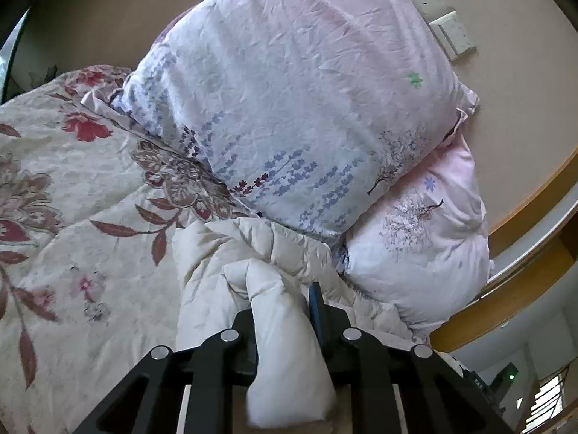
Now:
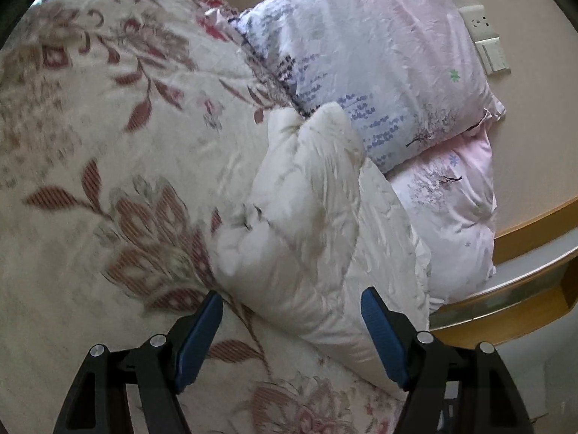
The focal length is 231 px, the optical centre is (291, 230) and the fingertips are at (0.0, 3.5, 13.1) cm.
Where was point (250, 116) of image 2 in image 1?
[144, 259]
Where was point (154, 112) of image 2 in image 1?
[36, 346]
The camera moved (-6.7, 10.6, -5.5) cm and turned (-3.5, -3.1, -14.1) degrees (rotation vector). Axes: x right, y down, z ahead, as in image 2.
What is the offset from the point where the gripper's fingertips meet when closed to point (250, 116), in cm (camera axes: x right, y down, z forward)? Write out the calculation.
Match in image 1: (144, 259)
Lens distortion: too large to triangulate
Depth ≈ 21.9 cm
Right of the camera ≈ -4.3 cm
Down from the camera ≈ -12.0 cm
Offset = (right, down, depth) − fingertips = (-4.3, -12.0, 21.9) − (0.0, 3.5, 13.1) = (-4.3, -15.5, 8.8) cm
Between the fingers? no
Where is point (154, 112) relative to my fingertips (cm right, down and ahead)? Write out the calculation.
Match in image 1: (36, 346)
Lens distortion: too large to triangulate
Depth ≈ 12.2 cm
Right of the camera ≈ -9.4 cm
Down from the camera ≈ -8.1 cm
Offset = (right, down, depth) − fingertips = (-9.4, -8.1, 12.2) − (0.0, 3.5, 13.1) = (-9.4, -11.6, -0.9) cm
Between the fingers? no
